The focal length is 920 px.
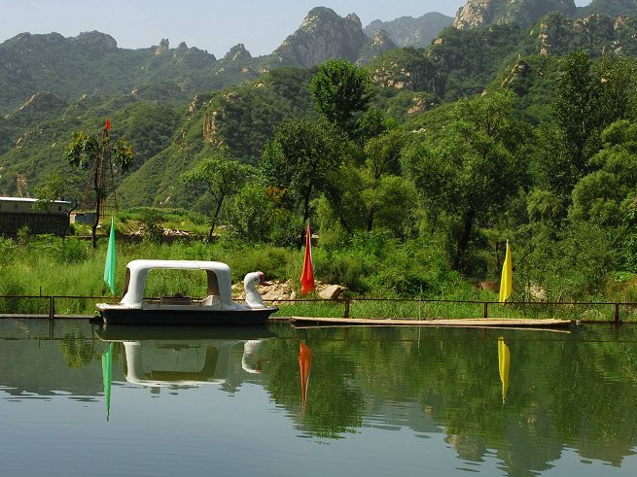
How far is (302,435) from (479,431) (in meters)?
2.49

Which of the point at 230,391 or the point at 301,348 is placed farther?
the point at 301,348

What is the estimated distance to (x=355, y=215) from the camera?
44.4 metres

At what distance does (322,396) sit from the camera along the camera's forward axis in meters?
15.3

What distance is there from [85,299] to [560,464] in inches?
768

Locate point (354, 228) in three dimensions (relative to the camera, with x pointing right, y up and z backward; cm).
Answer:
(171, 47, -4405)

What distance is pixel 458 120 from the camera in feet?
170

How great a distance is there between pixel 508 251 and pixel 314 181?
18.1m

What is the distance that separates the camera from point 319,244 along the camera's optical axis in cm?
4163

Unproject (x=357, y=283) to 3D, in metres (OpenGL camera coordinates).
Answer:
(1.42, -1.64, -33.81)

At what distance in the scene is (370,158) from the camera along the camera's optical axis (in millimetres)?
48836

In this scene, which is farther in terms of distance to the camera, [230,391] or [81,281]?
[81,281]

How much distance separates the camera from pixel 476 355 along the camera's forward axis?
69.1 ft

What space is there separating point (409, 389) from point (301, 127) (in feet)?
99.0

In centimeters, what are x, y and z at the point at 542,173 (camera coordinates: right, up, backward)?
(1356, 396, -5632)

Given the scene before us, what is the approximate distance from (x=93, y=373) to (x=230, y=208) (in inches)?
1013

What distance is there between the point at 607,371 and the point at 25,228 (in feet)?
95.7

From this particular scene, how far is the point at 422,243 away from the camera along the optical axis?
40944 mm

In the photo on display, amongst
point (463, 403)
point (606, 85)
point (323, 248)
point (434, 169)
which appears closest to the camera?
point (463, 403)

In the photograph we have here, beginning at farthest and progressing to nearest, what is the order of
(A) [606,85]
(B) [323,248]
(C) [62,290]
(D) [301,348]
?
1. (A) [606,85]
2. (B) [323,248]
3. (C) [62,290]
4. (D) [301,348]

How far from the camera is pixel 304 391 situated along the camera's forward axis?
15.7 meters

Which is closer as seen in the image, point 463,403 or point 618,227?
point 463,403

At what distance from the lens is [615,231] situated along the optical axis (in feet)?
130
